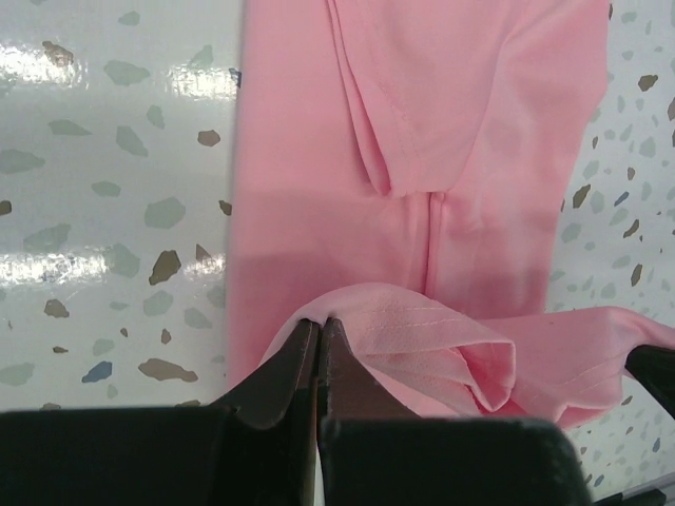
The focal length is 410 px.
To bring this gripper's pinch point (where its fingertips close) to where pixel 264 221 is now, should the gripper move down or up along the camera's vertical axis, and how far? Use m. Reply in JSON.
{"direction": "up", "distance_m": 0.042}

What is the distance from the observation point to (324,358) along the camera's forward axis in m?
0.102

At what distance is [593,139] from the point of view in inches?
11.46

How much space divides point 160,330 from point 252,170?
0.319 ft

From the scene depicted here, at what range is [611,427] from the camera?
415mm

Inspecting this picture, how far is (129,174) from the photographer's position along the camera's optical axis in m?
0.190

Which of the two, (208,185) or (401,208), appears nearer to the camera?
(208,185)

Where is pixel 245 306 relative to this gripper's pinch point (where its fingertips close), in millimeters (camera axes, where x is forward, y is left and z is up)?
(75, 46, -3)

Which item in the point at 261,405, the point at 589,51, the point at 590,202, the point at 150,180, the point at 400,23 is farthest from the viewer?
the point at 590,202

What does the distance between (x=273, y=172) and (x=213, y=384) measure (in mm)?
126

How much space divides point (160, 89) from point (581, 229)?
11.82 inches

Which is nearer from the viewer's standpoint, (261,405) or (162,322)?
(261,405)

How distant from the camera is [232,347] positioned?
0.748ft

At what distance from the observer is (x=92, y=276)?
19.6 centimetres

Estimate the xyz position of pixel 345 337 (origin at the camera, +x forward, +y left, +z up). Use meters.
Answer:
(0.118, 0.000, -0.023)

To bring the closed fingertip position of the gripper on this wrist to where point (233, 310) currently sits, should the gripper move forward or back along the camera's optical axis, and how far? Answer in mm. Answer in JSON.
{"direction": "forward", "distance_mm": 75}

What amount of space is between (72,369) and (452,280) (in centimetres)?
22.3

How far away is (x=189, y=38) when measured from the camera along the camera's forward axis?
183 millimetres

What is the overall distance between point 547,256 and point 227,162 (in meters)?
0.231

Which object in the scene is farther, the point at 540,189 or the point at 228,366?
the point at 540,189

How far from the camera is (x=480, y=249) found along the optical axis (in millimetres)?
277

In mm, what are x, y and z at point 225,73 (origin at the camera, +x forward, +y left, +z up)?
(192, 56, 86)

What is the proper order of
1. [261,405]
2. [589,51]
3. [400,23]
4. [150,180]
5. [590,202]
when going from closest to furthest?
1. [261,405]
2. [150,180]
3. [400,23]
4. [589,51]
5. [590,202]

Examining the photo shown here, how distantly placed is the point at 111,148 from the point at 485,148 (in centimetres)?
20.8

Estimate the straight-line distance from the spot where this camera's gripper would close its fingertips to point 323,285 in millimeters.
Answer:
88

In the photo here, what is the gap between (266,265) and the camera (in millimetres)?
221

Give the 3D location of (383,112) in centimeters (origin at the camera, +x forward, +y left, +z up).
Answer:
(22.0, -2.1, 7.7)
